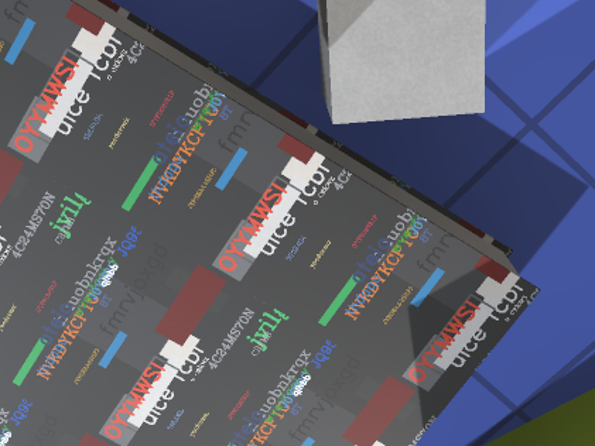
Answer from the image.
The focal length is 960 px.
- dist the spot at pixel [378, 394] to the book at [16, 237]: 3.7 inches.
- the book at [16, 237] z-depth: 8.5 inches.
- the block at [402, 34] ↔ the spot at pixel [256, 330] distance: 3.0 inches.
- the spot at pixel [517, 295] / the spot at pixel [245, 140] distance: 2.9 inches.
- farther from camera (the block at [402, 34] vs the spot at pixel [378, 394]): The spot at pixel [378, 394].
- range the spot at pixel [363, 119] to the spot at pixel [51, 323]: 3.4 inches.
